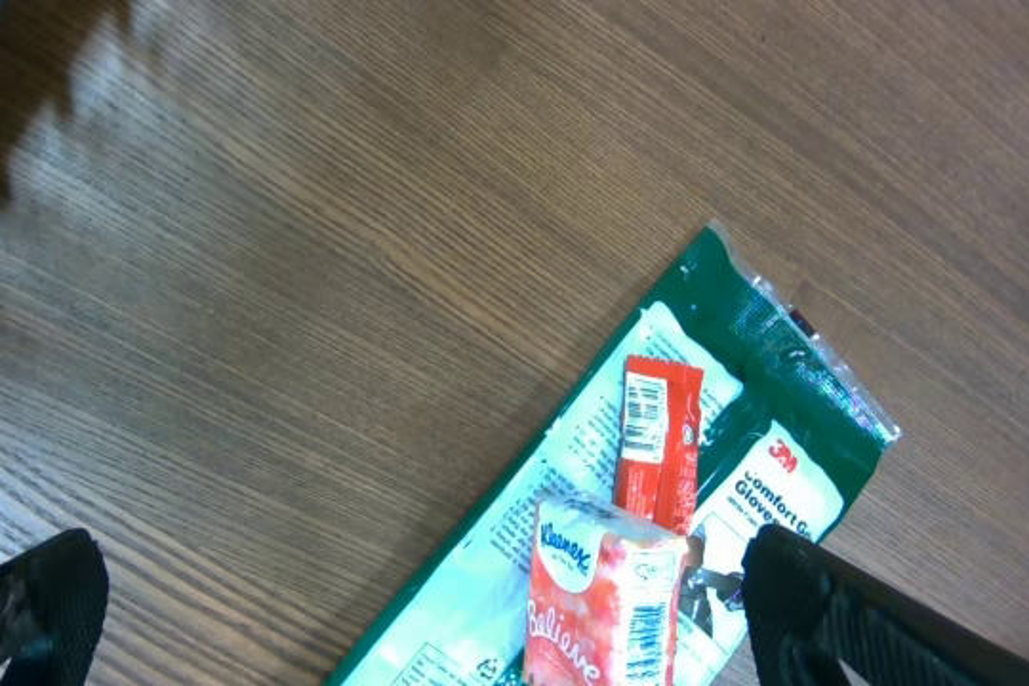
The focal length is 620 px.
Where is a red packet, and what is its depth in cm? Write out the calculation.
Position in the image: (662, 416)
Opposite edges: (622, 442), (696, 449)
Size in pixels = sqrt((696 - 622)**2 + (449 - 442)**2) = 74 px
Physical size ~ 2.8 cm
Distance = focal length * physical size / size in pixels = 620 * 2.8 / 74 = 23.5 cm
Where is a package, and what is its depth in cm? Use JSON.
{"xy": [606, 555], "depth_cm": 18.9}
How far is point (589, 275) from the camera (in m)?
0.25
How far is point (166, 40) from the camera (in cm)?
21.3
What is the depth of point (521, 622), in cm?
23.4
